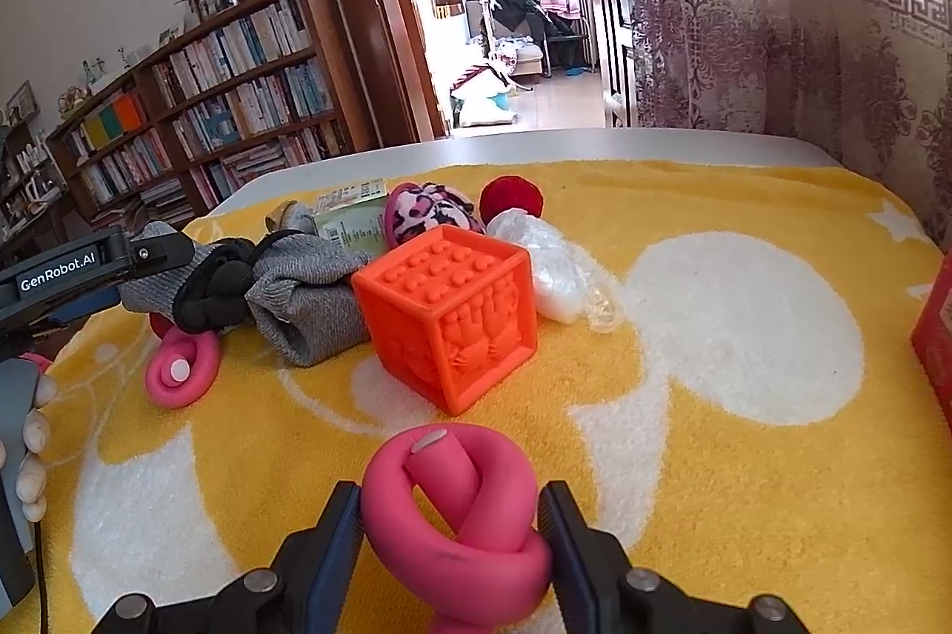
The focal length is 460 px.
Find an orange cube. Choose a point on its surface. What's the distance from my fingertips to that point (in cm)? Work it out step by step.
Where the fingertips would meet: at (452, 502), depth ~ 12.9 cm
Orange cube: at (450, 322), depth ~ 15.7 cm
Ahead = object depth - fingertip depth = 15.7 - 12.9 = 2.8 cm
Right of the fingertips ~ 0.0 cm
Down from the fingertips ~ -5.5 cm
Total distance = sqrt(ahead**2 + right**2 + down**2) = sqrt(2.8**2 + 0.0**2 + (-5.5)**2) = 6.2 cm
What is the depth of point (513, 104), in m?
2.993
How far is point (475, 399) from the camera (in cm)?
18.4
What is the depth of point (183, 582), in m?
0.146
